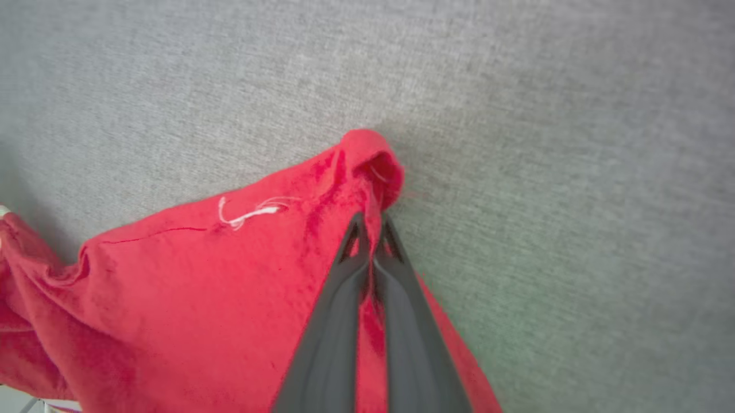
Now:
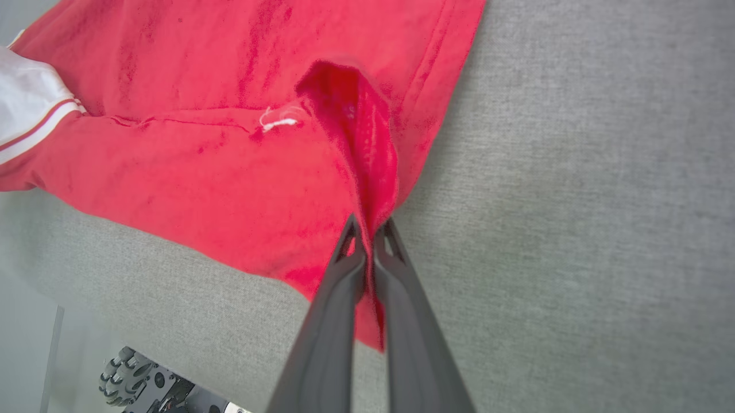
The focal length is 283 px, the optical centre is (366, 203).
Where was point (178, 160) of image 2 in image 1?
[153, 327]
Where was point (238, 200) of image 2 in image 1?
[229, 390]
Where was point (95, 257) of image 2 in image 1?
hidden
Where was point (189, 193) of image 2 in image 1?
[171, 361]
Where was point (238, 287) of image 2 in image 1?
out of view
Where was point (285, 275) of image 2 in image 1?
out of view
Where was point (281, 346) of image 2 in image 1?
out of view
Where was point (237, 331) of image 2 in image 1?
out of view
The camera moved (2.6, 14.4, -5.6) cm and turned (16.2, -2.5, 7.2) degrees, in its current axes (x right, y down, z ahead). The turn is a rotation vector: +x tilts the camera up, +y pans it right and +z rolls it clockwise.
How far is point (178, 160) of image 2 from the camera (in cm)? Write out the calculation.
In image 1: (153, 327)
Lens distortion: small
Without the rotation = (153, 327) rotated by (-16.2, 2.5, -7.2) degrees = (156, 465)
Parallax in y = 465 - 160 = 305 px
Pixels from centre = 465 - 203 = 262 px
Depth = (focal length * move down - pixels from centre * move ahead) / parallax = (283 * 14.4 - 262 * (-5.6)) / 305 = (4075.2 - (-1467.2)) / 305 = 5542.4 / 305 = 18.2 cm
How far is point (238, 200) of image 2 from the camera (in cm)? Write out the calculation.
In image 1: (229, 390)
Lens distortion: small
Without the rotation = (229, 390) rotated by (-16.2, 2.5, -7.2) degrees = (243, 551)
Parallax in y = 551 - 200 = 351 px
Pixels from centre = 551 - 203 = 348 px
Depth = (focal length * move down - pixels from centre * move ahead) / parallax = (283 * 14.4 - 348 * (-5.6)) / 351 = (4075.2 - (-1948.8)) / 351 = 6024 / 351 = 17.2 cm
